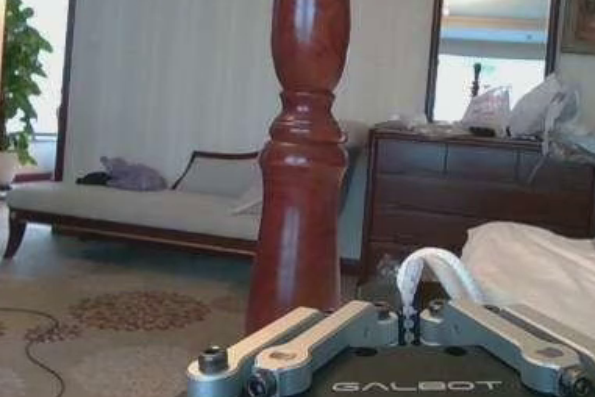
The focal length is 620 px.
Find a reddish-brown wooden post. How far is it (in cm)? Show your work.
Position in the image: (294, 275)
Edge pixels: (273, 47), (346, 52)
Size in pixels = √((346 − 273)² + (52 − 47)²) = 73 px
Real size ≈ 7.1 cm
Distance from the camera = focal length × real size ÷ size in pixels = 620 × 7.1 ÷ 73 = 60.3 cm
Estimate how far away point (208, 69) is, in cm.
381.5
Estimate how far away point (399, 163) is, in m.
3.112
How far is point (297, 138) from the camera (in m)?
0.596
